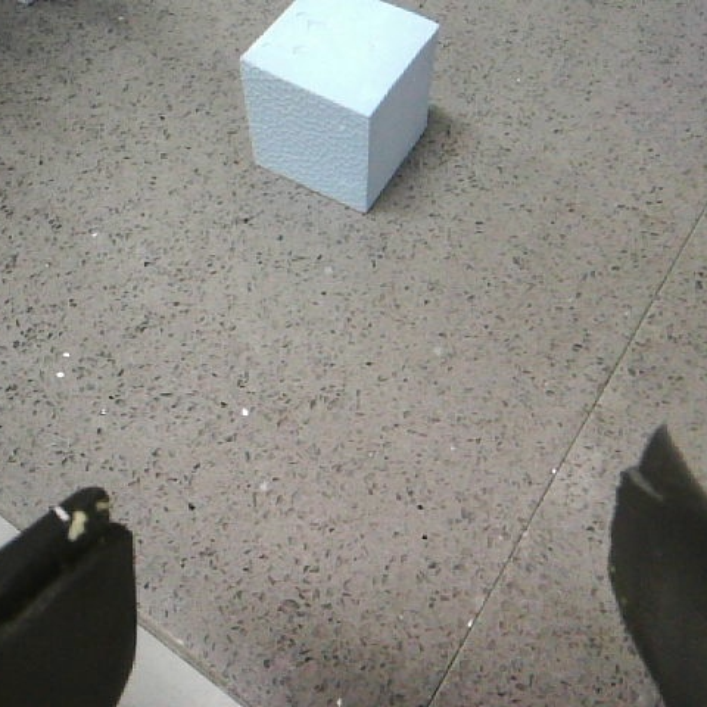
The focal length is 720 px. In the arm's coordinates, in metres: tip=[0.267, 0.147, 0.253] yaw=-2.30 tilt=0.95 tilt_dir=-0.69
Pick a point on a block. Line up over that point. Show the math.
Block: at (338, 74)
Going straight down, the gripper lands at: (391, 671)
Gap right in the image ≈ -0.009 m
Gap up in the image ≈ 0.201 m
Image right, in the arm's axes = (cos(yaw), sin(yaw)) = (cos(-2.30), sin(-2.30)) = (-0.666, -0.746)
Image up, in the arm's axes = (-sin(yaw), cos(yaw)) = (0.746, -0.666)
Move = gap right × image right + gap up × image up = -0.009 × (-0.666, -0.746) + 0.201 × (0.746, -0.666) = (0.156, -0.127) m
Goal = tip + move = (0.267, 0.147) + (0.156, -0.127) = (0.423, 0.020) m
Length of the move = √(0.156² + (-0.127)²) = 0.201 m
Already lined up (within 0.02 m)? 0.201 ≥ 0.02, so no
